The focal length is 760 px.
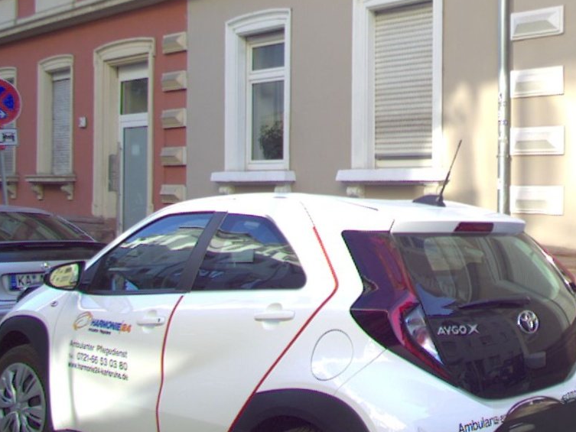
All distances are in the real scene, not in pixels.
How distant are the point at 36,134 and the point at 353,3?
8.01 m

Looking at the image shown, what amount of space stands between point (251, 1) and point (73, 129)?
4.94 meters

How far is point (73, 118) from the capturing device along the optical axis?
45.0ft

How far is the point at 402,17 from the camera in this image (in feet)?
27.5

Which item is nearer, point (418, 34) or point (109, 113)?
point (418, 34)

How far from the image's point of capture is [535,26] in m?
6.62

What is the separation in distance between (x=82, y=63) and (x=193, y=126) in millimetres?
3350

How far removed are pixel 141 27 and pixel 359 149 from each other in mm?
4977

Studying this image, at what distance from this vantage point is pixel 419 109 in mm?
8221

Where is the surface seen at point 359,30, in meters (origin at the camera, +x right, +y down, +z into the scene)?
(0.81, -2.06, 8.63)

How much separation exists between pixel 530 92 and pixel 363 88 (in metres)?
2.39

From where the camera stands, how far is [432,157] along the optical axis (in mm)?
8117

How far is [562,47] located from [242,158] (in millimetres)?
5069

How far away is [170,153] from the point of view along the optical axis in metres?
11.4

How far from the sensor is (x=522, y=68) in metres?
6.75

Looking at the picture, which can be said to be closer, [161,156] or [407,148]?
[407,148]

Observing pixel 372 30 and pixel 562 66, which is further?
pixel 372 30

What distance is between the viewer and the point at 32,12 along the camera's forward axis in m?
14.9

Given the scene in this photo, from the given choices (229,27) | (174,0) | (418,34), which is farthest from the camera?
(174,0)

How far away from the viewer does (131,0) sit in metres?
11.8

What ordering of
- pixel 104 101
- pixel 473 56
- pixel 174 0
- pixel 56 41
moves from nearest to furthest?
pixel 473 56
pixel 174 0
pixel 104 101
pixel 56 41

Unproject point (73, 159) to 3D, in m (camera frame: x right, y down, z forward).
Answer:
(-3.52, -0.96, 13.70)

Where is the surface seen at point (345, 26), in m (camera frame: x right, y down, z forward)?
(0.67, -2.15, 8.80)
